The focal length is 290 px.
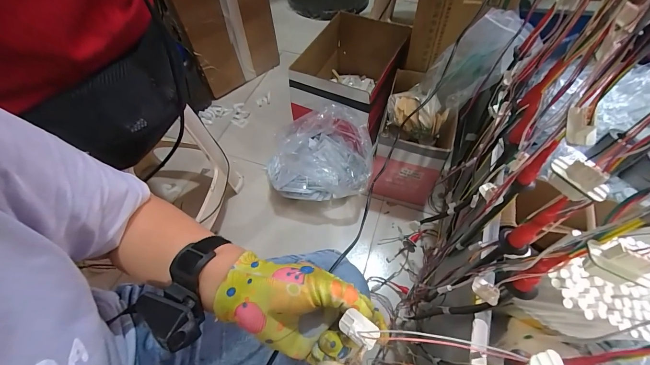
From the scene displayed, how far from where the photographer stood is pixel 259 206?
0.881m

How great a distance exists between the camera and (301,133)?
2.631 ft

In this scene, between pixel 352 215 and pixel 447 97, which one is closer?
pixel 447 97

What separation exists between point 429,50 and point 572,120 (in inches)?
24.58

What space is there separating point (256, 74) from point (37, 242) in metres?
1.134

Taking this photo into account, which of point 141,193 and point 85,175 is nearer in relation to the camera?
point 85,175

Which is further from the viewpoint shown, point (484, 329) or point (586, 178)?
point (484, 329)

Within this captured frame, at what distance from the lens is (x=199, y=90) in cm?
107.7

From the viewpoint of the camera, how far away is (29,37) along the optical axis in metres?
0.301

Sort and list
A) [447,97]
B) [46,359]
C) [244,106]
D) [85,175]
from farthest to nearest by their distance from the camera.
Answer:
1. [244,106]
2. [447,97]
3. [85,175]
4. [46,359]

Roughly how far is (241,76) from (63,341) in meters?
1.099

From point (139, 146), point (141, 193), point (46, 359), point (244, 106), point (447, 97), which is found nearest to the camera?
point (46, 359)

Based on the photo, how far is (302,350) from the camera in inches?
10.51

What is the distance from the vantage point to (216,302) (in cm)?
25.8

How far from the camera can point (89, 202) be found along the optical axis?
0.253 m

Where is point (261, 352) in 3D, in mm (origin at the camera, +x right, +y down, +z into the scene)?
(-79, 213, 366)

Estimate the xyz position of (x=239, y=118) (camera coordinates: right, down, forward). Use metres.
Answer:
(-0.319, -0.239, 1.091)

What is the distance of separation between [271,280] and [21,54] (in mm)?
348

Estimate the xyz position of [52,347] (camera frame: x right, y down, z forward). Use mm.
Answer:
(-199, 121, 214)

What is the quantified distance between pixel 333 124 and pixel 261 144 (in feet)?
0.988

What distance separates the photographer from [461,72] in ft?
2.182

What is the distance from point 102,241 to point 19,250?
8.9 centimetres

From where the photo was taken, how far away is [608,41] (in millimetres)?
292
